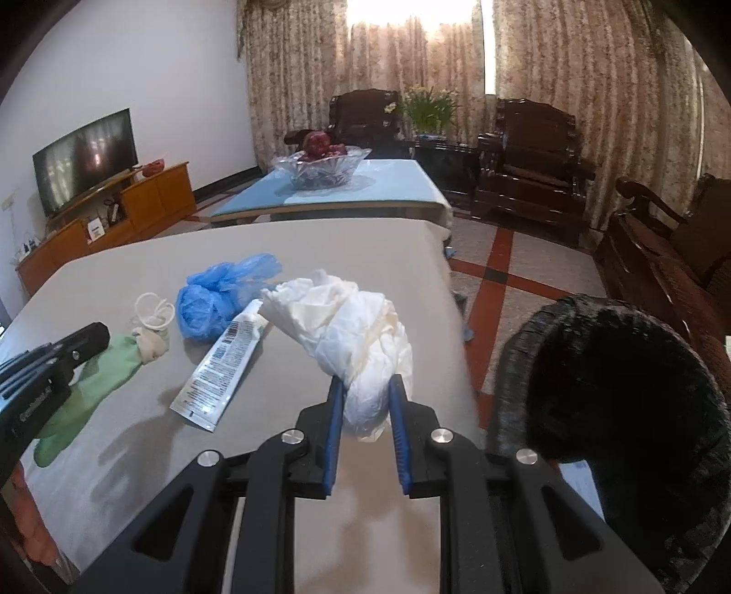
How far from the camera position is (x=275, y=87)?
259.7 centimetres

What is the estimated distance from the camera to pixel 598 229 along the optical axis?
6.156 feet

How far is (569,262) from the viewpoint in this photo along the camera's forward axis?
1.358 metres

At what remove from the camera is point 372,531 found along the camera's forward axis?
0.423 feet

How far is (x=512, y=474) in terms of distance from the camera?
0.061 metres

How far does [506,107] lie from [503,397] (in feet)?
8.550

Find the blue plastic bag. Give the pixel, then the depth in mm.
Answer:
(219,297), 251 mm

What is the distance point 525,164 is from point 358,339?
96.34 inches

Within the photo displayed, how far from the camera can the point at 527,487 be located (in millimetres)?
51

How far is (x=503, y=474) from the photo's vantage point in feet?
0.208

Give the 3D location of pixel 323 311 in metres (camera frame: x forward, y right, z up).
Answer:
(0.123, -0.019, 0.000)

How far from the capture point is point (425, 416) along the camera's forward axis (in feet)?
0.297

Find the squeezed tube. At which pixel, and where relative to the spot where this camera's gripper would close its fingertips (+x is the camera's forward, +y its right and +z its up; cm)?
[224,361], offset (9.3, -12.6, -0.7)

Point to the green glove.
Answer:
[87,388]

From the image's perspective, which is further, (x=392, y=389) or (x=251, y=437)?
(x=251, y=437)

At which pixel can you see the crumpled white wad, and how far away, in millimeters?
(356, 329), 120 millimeters

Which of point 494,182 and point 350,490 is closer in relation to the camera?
point 350,490

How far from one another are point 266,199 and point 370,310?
0.650 meters

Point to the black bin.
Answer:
(617, 411)

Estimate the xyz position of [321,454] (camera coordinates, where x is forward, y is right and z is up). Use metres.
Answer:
(0.073, -0.013, -0.041)

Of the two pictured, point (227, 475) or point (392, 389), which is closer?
point (227, 475)

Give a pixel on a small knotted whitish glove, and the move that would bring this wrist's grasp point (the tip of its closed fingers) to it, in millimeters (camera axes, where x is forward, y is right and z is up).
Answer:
[153,329], offset (30, -155, 24)

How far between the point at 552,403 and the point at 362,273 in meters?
0.291
